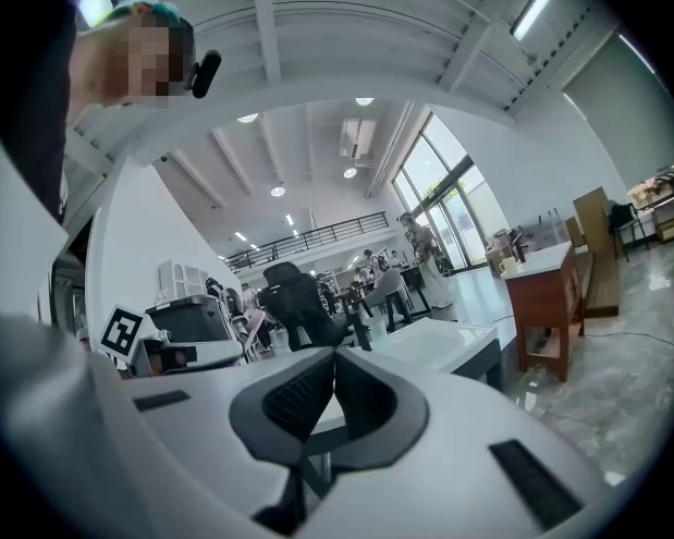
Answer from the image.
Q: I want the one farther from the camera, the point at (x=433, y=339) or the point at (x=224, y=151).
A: The point at (x=224, y=151).
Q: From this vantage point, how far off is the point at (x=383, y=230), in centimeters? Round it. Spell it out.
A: Six hundred thirty centimetres.
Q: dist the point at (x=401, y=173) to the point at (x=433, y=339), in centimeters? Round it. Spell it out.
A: Six hundred twenty-three centimetres.
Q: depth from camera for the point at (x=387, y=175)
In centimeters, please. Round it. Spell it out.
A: Five hundred forty-five centimetres.
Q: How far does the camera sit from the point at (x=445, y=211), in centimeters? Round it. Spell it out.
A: Four hundred six centimetres.
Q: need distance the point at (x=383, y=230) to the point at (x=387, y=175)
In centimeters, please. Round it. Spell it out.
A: Two hundred eight centimetres.
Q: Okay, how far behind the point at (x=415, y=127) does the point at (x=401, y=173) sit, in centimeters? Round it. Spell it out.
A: One hundred seventy-seven centimetres.
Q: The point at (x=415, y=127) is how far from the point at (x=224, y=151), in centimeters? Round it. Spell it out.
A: Five hundred fifty-five centimetres.
